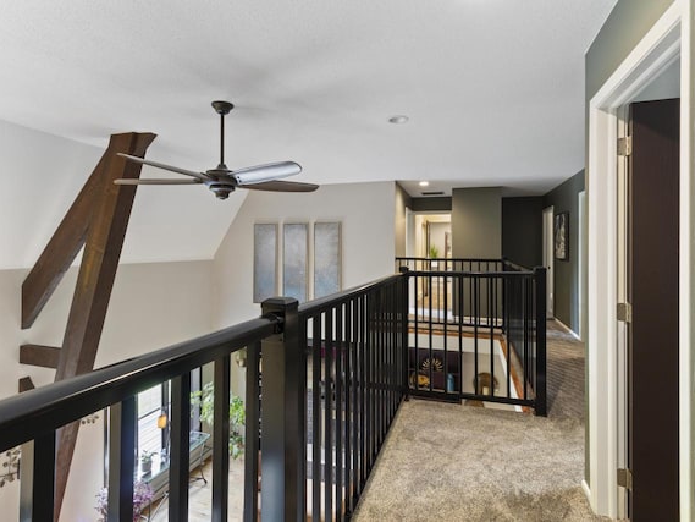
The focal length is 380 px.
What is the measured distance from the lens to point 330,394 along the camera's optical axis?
1510 millimetres

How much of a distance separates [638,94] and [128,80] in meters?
2.79

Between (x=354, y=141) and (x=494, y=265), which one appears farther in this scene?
(x=494, y=265)

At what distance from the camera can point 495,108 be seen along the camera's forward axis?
2.94 metres

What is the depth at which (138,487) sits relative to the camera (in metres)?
4.53

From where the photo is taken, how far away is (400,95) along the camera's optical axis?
270 cm

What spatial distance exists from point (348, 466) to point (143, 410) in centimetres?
535

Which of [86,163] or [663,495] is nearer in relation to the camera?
[663,495]

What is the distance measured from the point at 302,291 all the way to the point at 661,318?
17.5 feet

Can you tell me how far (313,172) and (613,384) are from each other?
4493 mm

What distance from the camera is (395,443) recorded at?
7.39 ft

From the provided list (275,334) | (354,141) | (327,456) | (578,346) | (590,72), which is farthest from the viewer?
(578,346)

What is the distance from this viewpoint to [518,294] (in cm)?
371

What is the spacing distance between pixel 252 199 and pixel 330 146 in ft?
10.4

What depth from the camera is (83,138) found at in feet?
11.9

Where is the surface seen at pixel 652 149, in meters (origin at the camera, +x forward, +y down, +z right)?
(1.55, -0.45, 1.25)

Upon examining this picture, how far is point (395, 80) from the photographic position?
2444mm

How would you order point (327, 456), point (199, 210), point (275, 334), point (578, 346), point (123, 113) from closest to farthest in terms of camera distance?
point (275, 334) < point (327, 456) < point (123, 113) < point (578, 346) < point (199, 210)

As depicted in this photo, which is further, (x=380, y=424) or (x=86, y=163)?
(x=86, y=163)

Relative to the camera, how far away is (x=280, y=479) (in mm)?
991

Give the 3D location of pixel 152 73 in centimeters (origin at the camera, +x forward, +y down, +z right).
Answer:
(237, -117, -123)

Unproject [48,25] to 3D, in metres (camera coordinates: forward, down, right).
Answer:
(1.86, -1.16, -1.47)

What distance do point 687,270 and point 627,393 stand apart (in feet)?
2.81
